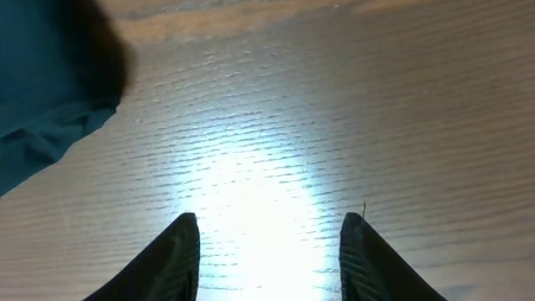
The gripper needs to line up with the cloth at x=10, y=87; what side-to-side move does that take? Measure in cm.

13.5cm left.

How far must the end effector move forward until its tips are level with the cloth at x=10, y=87? Measure in cm.

10.8cm.

